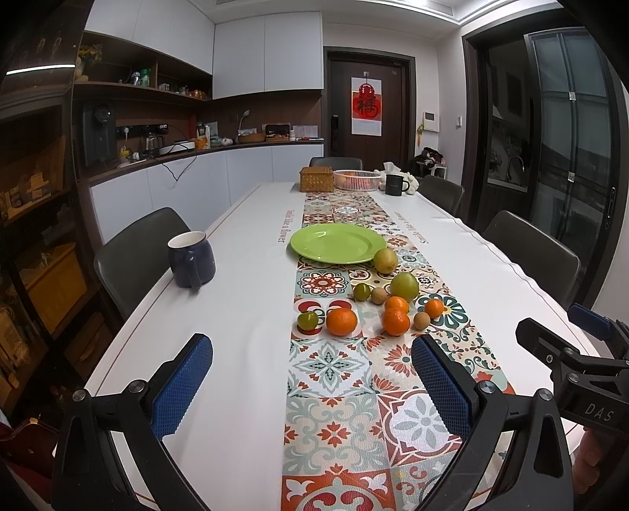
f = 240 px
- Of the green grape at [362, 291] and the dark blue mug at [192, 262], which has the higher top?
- The dark blue mug.
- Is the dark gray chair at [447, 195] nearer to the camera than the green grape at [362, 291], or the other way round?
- The green grape.
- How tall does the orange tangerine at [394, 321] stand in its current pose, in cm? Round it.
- About 4 centimeters.
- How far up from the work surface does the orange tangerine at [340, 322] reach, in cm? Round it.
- About 3 centimeters.
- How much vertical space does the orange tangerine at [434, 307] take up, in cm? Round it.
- About 3 centimeters.
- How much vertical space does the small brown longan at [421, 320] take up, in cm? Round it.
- About 2 centimeters.
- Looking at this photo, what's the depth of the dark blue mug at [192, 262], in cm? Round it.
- About 38 centimeters.
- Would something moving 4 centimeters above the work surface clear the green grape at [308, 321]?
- Yes.
